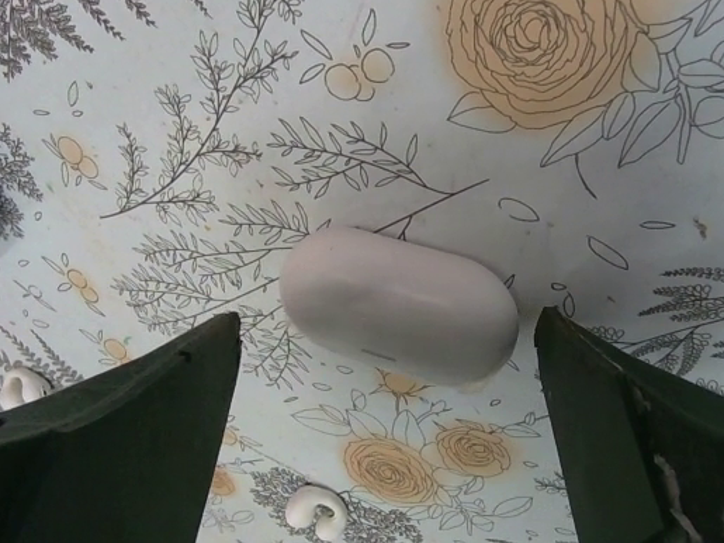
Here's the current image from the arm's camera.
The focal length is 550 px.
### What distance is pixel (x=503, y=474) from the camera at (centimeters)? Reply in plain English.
Pixel (x=503, y=474) is at a depth of 19.6 cm.

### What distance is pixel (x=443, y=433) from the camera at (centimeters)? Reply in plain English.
Pixel (x=443, y=433) is at a depth of 19.6 cm.

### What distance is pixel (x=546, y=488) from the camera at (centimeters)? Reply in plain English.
Pixel (x=546, y=488) is at a depth of 19.2 cm.

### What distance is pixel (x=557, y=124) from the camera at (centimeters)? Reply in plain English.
Pixel (x=557, y=124) is at a depth of 12.2 cm.

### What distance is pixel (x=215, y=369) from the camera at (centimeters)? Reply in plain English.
Pixel (x=215, y=369) is at a depth of 13.2 cm.

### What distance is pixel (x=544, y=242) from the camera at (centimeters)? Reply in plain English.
Pixel (x=544, y=242) is at a depth of 14.0 cm.

